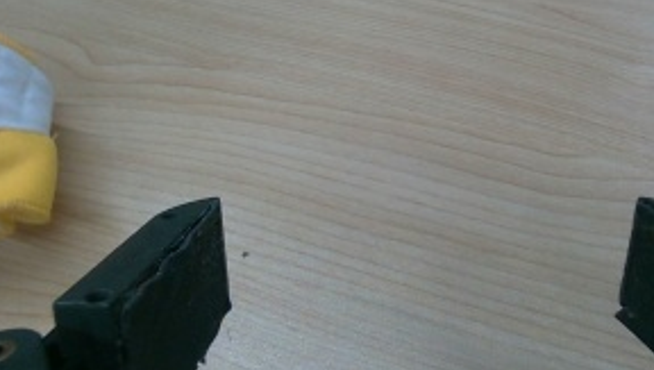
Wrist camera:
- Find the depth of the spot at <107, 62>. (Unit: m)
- Maybe 0.24 m.
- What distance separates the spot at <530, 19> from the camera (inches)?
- Depth: 9 in.
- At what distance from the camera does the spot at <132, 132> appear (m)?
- Estimated at 0.21 m.
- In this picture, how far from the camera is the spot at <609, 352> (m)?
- The camera is 0.13 m from the spot at <609, 352>.
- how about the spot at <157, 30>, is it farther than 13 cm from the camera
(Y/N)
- Y
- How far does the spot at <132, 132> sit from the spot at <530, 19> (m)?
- Somewhere around 0.18 m.
